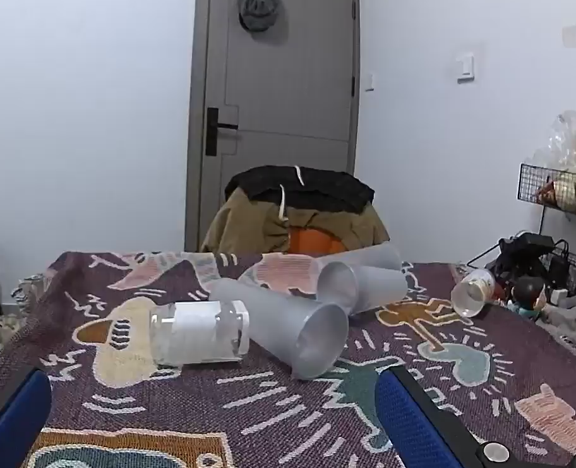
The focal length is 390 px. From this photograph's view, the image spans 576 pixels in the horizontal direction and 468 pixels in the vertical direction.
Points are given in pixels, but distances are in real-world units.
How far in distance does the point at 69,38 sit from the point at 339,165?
1522 mm

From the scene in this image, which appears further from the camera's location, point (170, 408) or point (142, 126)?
point (142, 126)

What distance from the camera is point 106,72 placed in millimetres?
1568

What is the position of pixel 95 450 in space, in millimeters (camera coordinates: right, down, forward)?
(-143, 171, 242)

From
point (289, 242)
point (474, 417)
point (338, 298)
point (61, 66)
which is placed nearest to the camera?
point (474, 417)

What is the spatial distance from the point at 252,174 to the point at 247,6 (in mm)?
950

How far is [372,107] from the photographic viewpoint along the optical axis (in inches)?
73.91

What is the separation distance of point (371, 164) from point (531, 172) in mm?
1081

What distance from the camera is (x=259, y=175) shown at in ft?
4.28

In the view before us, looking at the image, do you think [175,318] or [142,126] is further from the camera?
[142,126]

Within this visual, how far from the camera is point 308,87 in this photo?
1.91 meters

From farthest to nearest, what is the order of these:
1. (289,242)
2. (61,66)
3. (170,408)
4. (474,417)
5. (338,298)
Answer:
(61,66), (289,242), (338,298), (474,417), (170,408)

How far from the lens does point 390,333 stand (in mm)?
528

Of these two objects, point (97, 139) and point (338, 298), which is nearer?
point (338, 298)

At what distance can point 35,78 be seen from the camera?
1448mm

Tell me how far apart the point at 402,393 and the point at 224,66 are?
6.184 ft

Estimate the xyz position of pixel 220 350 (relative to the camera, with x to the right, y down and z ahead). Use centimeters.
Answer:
(-6.8, 12.1, 38.9)

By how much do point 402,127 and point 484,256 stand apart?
723 mm

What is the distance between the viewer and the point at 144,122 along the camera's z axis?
168.9cm

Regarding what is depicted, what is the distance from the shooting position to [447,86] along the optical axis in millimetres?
1341

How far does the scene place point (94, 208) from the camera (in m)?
1.70

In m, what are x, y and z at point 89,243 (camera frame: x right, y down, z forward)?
(-0.965, 0.040, 1.726)

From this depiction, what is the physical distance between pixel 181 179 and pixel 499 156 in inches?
54.92
